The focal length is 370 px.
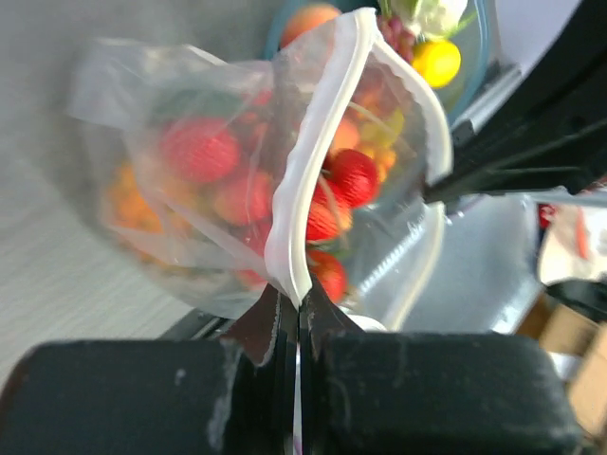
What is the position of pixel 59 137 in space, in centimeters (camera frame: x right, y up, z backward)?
(-20.5, 7.7, -30.8)

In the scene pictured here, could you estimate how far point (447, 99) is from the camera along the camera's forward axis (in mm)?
543

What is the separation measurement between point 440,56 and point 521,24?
0.34m

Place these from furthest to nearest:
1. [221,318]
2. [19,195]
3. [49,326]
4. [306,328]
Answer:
[221,318], [49,326], [19,195], [306,328]

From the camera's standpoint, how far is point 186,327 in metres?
0.42

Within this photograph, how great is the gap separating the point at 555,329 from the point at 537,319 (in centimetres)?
6.5

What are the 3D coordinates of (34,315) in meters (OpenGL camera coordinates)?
(-0.233, -0.074, -0.318)

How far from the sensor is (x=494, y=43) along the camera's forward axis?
0.69 meters

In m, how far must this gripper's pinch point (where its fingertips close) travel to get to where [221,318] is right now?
0.31

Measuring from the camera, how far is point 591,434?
1056mm

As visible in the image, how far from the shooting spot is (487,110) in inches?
27.67

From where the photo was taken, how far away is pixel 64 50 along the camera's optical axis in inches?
11.82

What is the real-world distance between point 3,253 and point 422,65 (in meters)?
0.51

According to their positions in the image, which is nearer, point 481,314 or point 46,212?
point 46,212

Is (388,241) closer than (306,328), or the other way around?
(306,328)

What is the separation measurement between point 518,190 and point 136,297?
34.2 centimetres

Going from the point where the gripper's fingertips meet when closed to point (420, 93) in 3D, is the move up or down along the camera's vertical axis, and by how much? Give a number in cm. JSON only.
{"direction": "up", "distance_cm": 8.1}

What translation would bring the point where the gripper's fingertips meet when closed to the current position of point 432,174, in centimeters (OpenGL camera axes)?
(7.6, 4.9, -6.1)

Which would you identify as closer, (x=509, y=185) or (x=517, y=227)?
(x=509, y=185)

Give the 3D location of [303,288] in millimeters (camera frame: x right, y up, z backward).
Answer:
(0, -18, -117)

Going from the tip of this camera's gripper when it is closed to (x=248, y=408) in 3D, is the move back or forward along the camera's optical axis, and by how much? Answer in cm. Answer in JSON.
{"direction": "back", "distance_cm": 10.3}

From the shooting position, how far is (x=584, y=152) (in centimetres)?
18.5

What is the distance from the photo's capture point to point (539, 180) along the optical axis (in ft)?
0.70

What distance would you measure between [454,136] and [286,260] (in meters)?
0.61

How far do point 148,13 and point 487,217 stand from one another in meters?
0.70

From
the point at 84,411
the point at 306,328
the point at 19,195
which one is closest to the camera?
the point at 84,411

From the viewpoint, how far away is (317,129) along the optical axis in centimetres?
11.8
